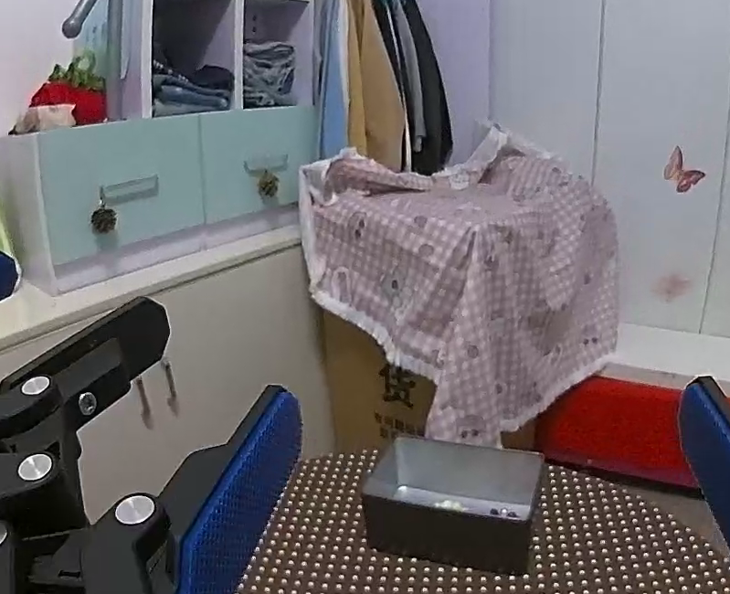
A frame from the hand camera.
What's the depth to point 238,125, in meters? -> About 1.228 m from the camera.
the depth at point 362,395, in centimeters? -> Maybe 140.6 cm.
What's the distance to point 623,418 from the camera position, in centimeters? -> Estimated at 138.9 cm.
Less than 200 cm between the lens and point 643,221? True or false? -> true
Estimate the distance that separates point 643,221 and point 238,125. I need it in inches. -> They're about 46.5 in apart.
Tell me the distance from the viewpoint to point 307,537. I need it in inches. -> Looks like 19.6 in.
